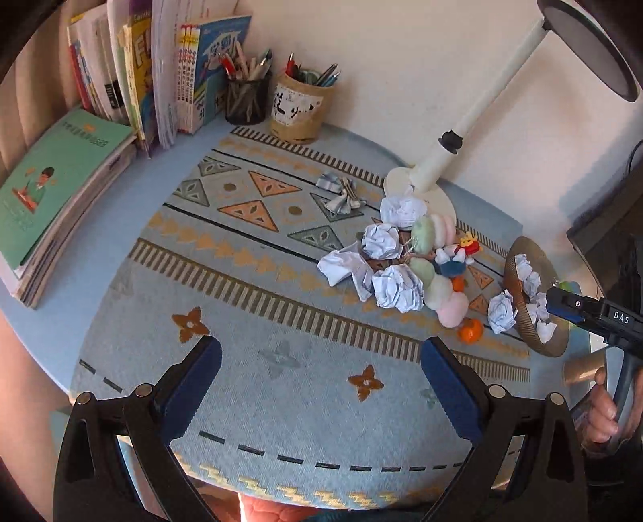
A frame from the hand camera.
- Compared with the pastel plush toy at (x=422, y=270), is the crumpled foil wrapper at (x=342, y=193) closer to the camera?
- No
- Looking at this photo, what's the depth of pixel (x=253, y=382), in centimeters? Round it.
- 22 cm
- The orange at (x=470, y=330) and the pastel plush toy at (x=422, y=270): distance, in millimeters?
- 113 mm
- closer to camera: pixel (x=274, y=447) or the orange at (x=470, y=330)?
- Pixel (x=274, y=447)
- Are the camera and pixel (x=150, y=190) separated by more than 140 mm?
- Yes
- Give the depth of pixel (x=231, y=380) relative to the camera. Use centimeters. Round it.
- 21 cm
